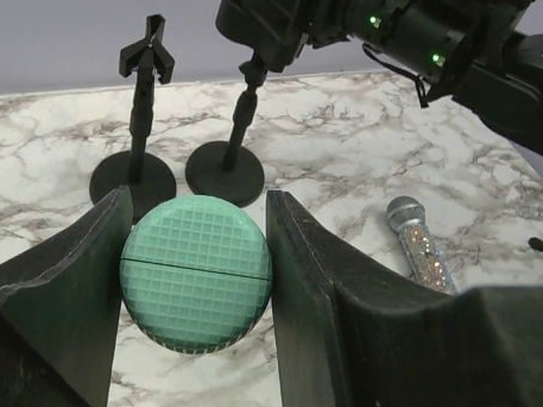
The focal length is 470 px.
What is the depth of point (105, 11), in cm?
62.9
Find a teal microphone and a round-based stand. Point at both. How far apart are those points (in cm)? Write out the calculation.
Teal microphone: pixel (195, 258), depth ≈ 11.0 cm
Round-based stand: pixel (238, 186), depth ≈ 62.3 cm
Gap in the image plane ≈ 3.8 cm
Depth gap = 62.3 − 11.0 = 51.3 cm
Straight-line distance = √(gap in the image plane² + depth gap²) = √(3.8² + 51.3²) = 51.4 cm
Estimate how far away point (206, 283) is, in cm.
10.8
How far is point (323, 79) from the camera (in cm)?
85.0
